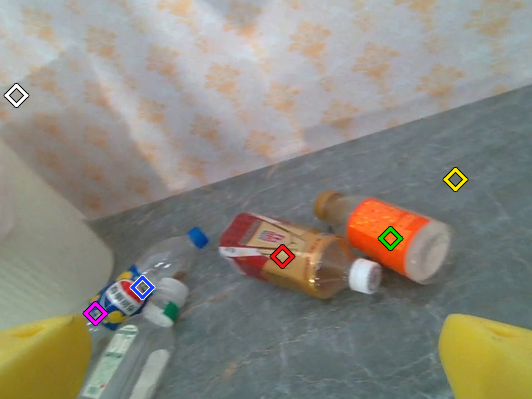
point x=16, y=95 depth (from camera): 24.0 inches
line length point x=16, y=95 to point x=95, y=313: 16.9 inches
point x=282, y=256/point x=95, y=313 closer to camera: Point x=282, y=256
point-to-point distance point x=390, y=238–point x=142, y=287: 12.4 inches
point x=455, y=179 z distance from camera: 15.8 inches
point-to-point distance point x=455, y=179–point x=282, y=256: 8.7 inches
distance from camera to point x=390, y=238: 12.4 inches
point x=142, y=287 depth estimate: 17.8 inches
